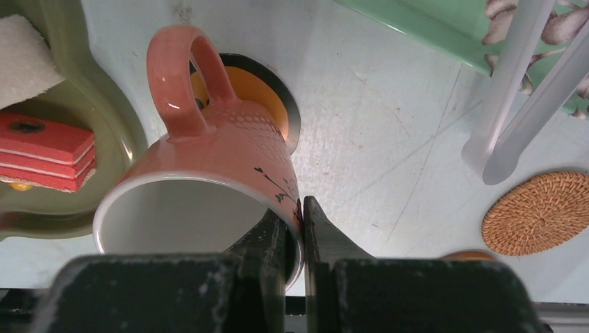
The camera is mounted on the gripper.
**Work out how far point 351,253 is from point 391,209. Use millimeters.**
approx. 189 millimeters

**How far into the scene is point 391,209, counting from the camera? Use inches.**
approx. 10.1 inches

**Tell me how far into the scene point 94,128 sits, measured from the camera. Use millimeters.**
approx. 193 millimeters

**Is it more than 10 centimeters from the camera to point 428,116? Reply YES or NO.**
YES

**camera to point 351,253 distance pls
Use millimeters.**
approx. 81 millimeters

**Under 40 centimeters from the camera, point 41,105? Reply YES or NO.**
YES

